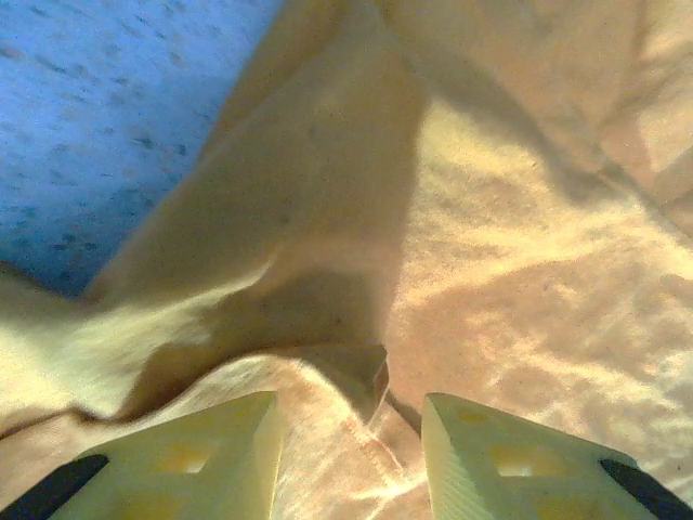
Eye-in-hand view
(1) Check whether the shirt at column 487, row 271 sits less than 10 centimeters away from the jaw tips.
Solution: Yes
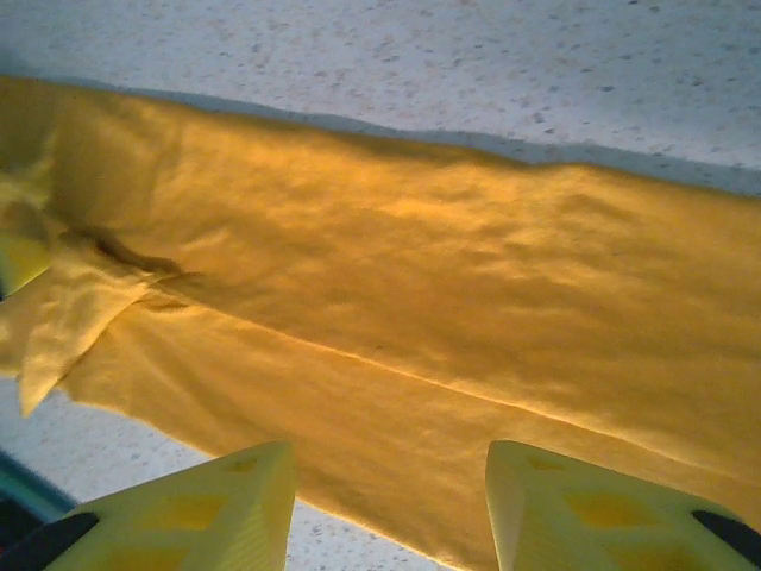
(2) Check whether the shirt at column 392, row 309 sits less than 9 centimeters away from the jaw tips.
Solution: No
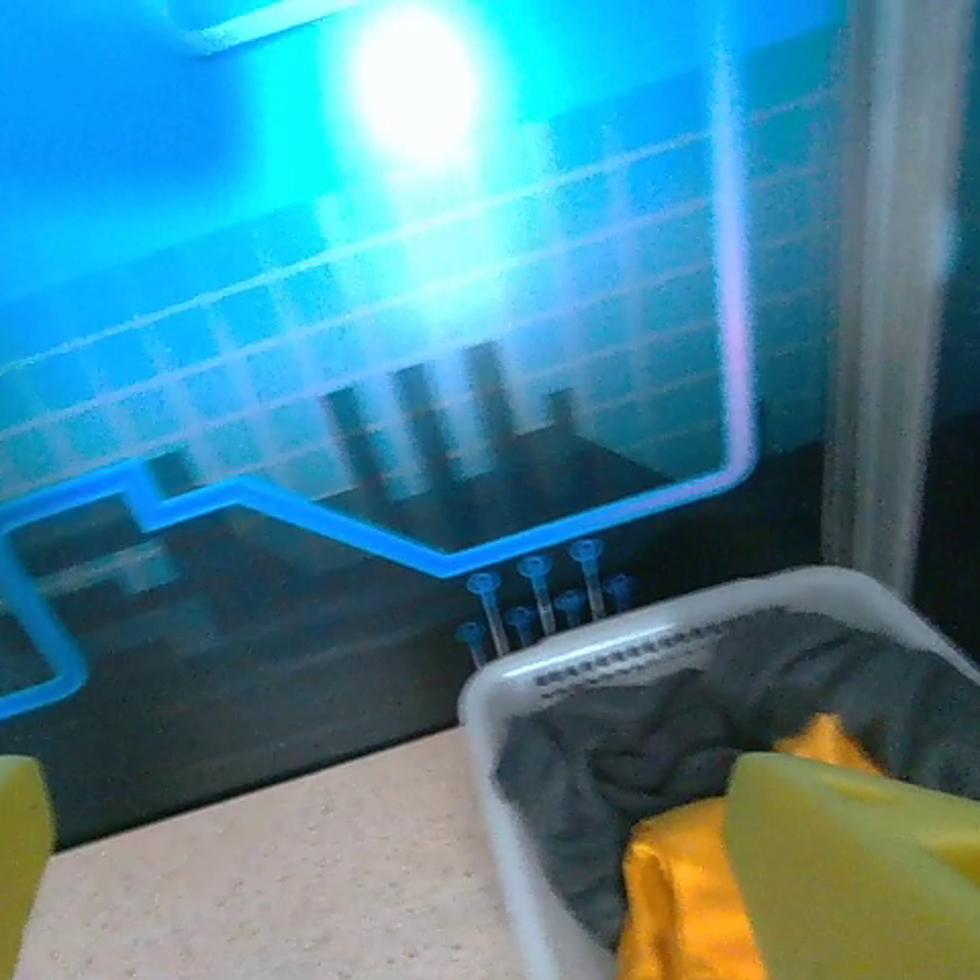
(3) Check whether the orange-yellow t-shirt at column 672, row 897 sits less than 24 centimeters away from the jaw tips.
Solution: No
